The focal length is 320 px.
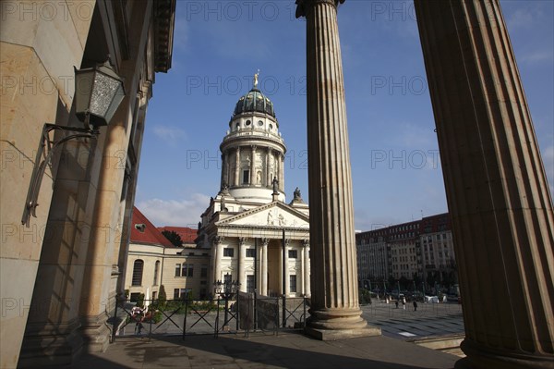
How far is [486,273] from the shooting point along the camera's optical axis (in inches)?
163

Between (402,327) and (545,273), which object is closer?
(545,273)

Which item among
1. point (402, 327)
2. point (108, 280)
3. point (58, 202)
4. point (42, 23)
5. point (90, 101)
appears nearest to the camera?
point (42, 23)

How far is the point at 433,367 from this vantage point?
5336 mm

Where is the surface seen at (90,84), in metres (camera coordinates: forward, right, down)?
(3.69, -2.12, -1.14)

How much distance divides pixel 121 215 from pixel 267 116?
61.2 m

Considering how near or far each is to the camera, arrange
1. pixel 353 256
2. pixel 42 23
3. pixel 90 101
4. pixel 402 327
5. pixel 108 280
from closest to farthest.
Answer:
pixel 42 23 → pixel 90 101 → pixel 108 280 → pixel 353 256 → pixel 402 327

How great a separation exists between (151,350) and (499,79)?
8116 millimetres

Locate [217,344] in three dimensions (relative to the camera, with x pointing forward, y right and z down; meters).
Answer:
(7.74, -1.42, 3.81)

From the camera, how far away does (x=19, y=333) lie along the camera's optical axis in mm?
3023

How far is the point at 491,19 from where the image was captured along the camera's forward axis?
481cm

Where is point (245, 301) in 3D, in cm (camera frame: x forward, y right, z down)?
(2033, -200, 735)

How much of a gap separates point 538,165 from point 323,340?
590 centimetres

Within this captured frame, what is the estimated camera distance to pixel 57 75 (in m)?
3.38

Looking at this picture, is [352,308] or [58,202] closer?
[58,202]

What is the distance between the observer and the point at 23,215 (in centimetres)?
295

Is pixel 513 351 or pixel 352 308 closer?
pixel 513 351

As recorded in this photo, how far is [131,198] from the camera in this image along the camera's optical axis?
13.7 metres

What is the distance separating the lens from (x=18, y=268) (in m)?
2.88

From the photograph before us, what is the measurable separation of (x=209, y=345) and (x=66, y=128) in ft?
20.2

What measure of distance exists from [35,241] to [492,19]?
21.3 feet

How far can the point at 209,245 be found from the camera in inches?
2354

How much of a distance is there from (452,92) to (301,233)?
52.3 m
